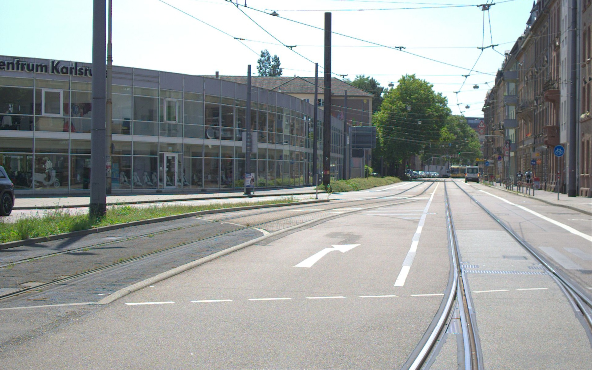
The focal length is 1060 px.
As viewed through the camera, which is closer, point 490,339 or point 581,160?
point 490,339

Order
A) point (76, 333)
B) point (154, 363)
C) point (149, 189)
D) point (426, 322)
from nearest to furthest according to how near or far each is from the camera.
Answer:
point (154, 363), point (76, 333), point (426, 322), point (149, 189)

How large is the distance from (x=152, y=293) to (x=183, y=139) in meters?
51.5

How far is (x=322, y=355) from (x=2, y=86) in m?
49.5

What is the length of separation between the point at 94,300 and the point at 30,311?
2.95 feet

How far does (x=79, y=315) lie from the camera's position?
10.5 meters

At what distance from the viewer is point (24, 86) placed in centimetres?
5677

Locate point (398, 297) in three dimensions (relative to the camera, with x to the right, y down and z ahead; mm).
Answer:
(1308, 1440, 13204)

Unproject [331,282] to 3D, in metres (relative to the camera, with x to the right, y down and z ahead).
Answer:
(0.52, 1.38, 14.54)

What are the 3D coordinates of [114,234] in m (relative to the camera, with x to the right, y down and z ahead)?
(-3.95, 1.17, 23.29)

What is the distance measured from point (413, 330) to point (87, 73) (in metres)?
49.5

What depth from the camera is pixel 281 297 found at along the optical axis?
12497mm

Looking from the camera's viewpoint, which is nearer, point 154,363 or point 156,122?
point 154,363

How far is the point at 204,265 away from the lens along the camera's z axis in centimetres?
1585

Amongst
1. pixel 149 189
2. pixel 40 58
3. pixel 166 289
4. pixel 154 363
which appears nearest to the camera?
pixel 154 363

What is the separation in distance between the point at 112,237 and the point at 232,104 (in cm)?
4905

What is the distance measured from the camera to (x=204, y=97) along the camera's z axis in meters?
66.6

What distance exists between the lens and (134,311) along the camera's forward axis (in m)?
11.0

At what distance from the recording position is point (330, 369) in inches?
327

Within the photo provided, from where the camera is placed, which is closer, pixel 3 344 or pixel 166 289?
pixel 3 344

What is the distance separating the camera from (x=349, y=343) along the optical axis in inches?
371

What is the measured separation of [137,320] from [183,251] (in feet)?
28.9

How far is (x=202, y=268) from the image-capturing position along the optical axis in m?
15.4
